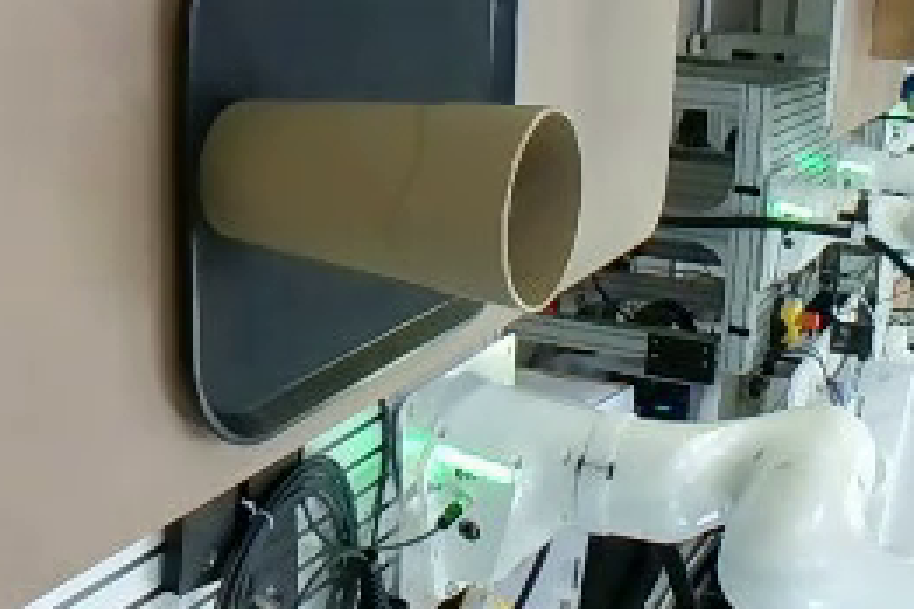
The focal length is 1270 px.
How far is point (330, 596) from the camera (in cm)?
99.3
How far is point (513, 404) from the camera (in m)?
1.132
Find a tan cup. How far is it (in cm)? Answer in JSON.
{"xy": [453, 197], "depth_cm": 49.8}
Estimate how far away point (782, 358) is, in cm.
271.7
